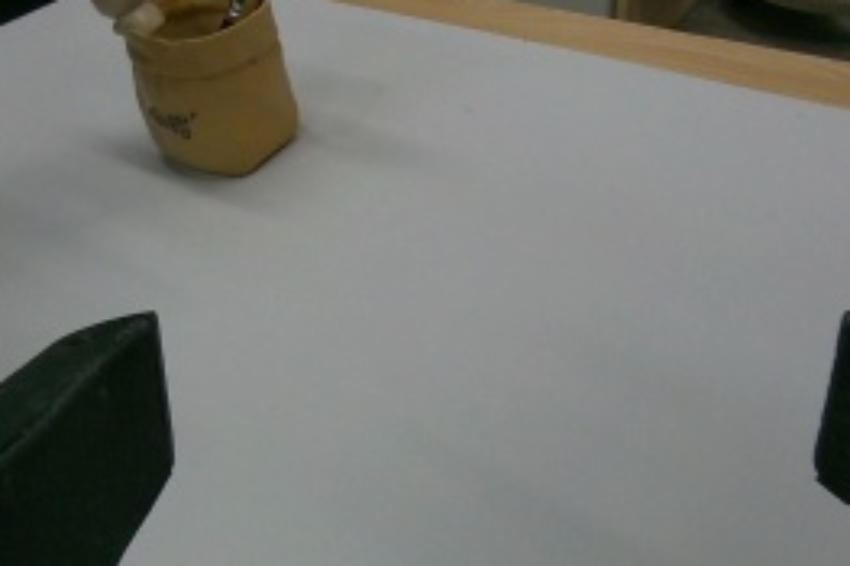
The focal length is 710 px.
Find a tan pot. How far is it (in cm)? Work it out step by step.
Position in the image: (214, 88)
Opposite edges: (137, 99), (281, 63)
Span in the image = √((281 − 137)² + (99 − 63)²) = 148 px
True span ≈ 7.6 cm
Distance = focal length × true span ÷ span in the image = 710 × 7.6 ÷ 148 = 36.5 cm
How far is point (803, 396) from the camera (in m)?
0.241
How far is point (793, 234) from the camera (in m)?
0.300
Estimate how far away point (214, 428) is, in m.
0.255
